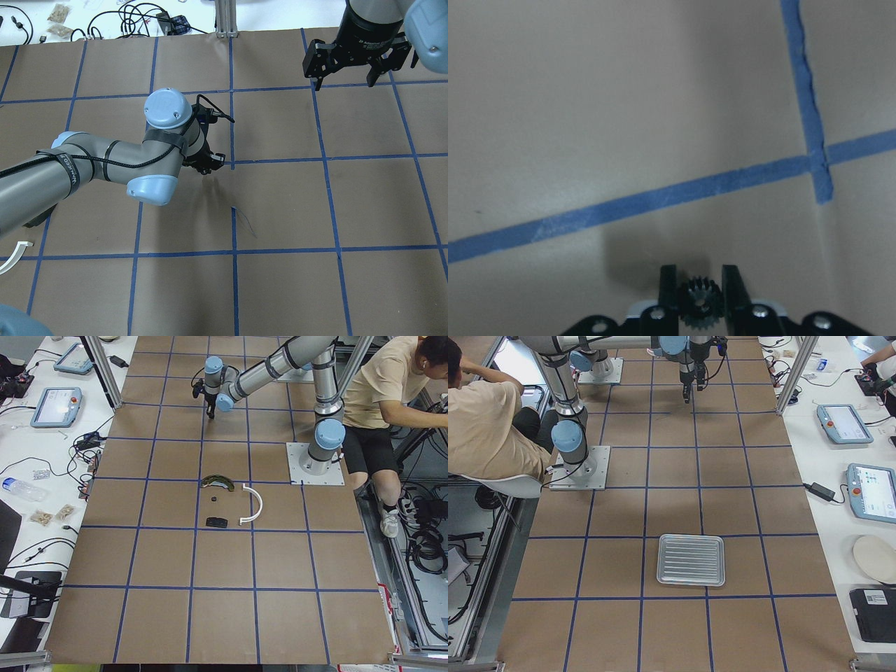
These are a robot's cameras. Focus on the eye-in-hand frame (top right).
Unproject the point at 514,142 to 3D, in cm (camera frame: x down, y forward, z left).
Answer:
(-1.2, 14.9, 7.3)

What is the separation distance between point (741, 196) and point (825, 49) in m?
0.082

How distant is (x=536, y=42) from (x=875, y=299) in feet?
0.693

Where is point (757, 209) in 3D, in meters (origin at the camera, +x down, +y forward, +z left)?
(0.020, 0.161, -0.041)

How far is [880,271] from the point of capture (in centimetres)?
16.9

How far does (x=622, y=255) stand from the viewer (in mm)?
158

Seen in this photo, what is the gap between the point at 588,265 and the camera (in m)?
0.157

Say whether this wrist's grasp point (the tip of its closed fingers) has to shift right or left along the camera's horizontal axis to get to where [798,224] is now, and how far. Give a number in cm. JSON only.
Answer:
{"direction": "right", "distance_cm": 5.0}

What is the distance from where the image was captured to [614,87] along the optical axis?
0.150 metres

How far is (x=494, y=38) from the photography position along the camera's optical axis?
145mm

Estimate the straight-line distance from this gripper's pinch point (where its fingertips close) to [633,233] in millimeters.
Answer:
41

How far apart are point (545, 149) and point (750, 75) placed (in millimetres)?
103

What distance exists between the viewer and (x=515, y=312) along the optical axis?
156 millimetres

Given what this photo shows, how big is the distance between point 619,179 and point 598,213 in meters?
0.019

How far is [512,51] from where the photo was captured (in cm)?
14.6

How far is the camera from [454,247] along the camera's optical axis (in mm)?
152

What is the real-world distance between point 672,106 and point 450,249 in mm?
123

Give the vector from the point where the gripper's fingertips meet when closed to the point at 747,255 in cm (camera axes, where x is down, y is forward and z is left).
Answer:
(-1.4, 0.2, -2.5)

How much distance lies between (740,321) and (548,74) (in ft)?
0.423

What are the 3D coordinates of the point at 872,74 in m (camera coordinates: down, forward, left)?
(-0.047, 0.159, -0.098)

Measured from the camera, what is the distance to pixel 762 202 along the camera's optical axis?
0.161m
